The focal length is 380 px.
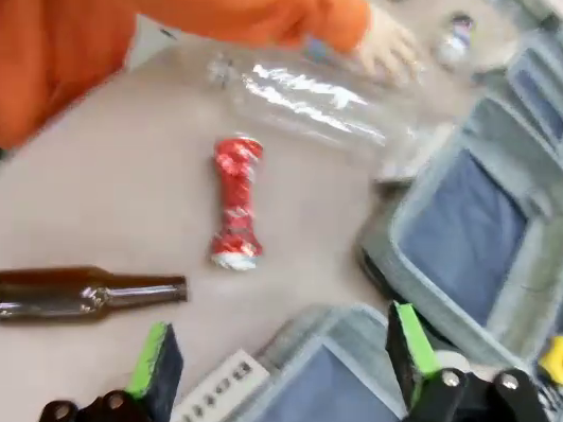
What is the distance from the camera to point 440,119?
0.530m

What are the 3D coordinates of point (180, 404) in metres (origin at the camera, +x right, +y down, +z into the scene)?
(-0.096, 0.187, 0.330)

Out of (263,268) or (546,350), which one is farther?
(546,350)

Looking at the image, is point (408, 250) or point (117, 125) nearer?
point (117, 125)

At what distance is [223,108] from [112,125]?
0.129 m

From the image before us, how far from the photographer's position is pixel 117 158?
0.386 meters

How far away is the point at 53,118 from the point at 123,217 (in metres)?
0.178

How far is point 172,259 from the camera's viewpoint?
14.62 inches

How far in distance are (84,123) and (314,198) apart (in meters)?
0.276

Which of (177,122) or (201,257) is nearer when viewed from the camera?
(201,257)

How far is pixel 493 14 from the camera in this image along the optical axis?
0.704 meters

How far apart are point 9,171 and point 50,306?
0.174 metres

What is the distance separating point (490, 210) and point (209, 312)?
0.408 metres

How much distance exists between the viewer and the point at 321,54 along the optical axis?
1.582ft

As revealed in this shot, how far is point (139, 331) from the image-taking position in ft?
1.119

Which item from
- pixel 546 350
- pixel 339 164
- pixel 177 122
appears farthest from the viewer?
pixel 546 350

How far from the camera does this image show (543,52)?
62.3 cm

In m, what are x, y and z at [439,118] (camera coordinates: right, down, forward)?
(0.236, -0.139, 0.530)

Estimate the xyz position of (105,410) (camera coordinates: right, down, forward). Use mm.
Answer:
(-48, 55, 88)

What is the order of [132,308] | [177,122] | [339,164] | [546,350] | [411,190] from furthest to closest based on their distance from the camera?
1. [546,350]
2. [339,164]
3. [177,122]
4. [411,190]
5. [132,308]

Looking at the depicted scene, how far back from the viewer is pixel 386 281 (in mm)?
397

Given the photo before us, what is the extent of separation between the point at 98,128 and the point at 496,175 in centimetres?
54.0

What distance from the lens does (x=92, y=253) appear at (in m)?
0.351
